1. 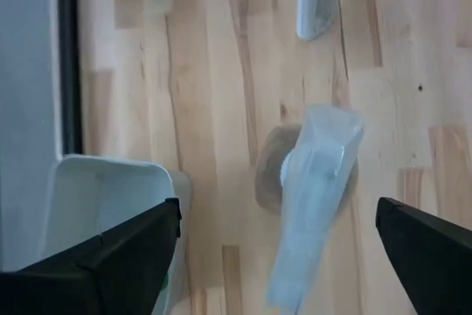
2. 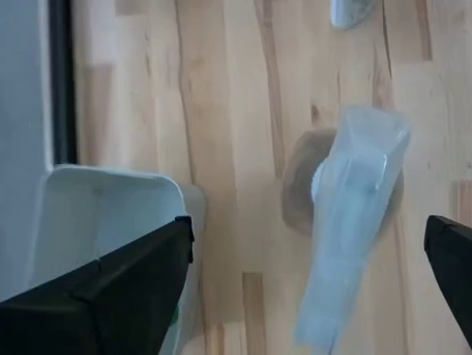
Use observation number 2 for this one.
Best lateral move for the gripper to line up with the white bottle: right.
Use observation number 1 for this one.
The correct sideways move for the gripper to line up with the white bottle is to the right.
